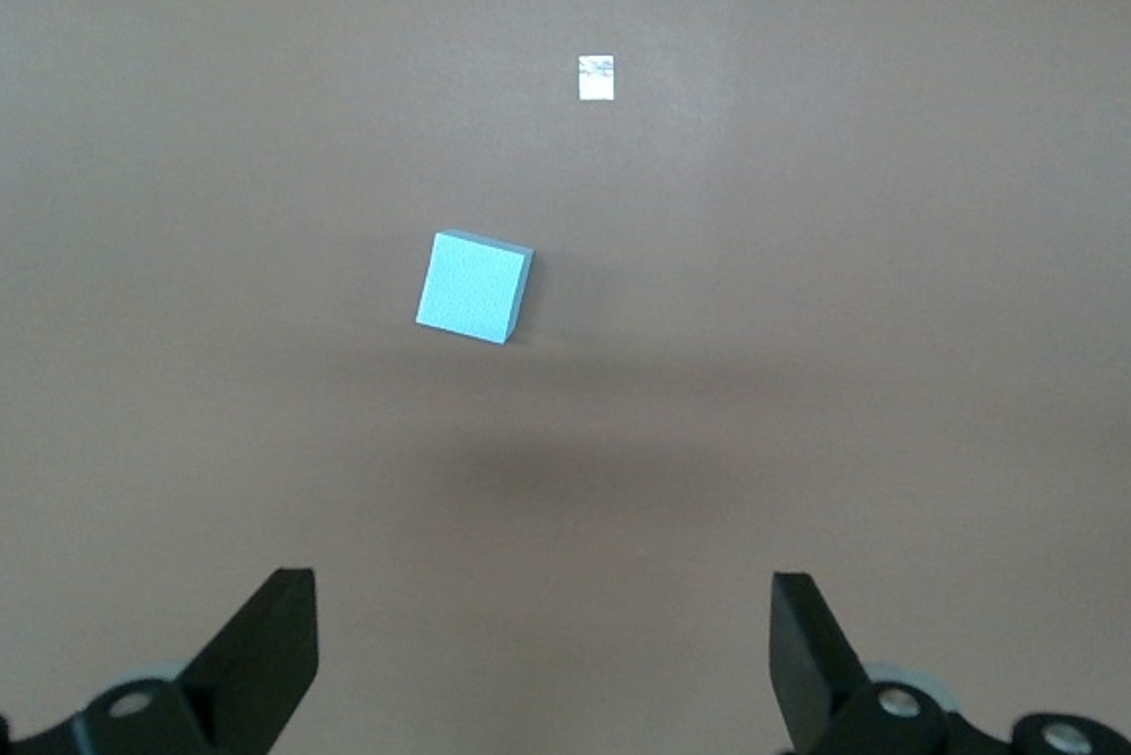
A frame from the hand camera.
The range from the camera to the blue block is 50.3 cm.
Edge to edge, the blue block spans 6.1 cm.
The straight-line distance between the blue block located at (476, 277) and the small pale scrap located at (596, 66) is 17.2 cm.
